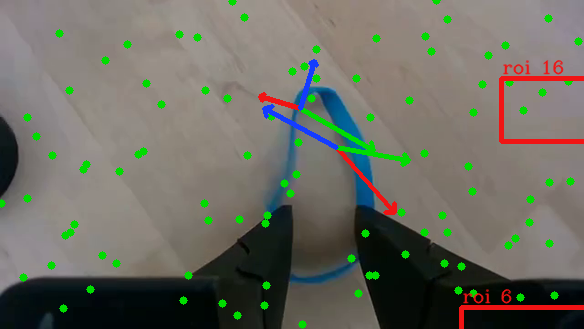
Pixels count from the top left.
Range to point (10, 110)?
About 11.2cm from the camera.
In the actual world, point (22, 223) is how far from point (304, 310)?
Best guess: 10.8cm.
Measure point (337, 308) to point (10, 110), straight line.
About 14.6cm apart.
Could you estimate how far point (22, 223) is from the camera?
I'd estimate 10.6cm.
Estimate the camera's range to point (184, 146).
That's 11.5cm.
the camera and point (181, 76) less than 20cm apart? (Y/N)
Y
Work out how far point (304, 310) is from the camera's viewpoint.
Looks like 10.9cm.
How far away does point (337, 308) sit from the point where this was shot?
It's 11.0cm away.
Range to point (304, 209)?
Maybe 11.5cm.
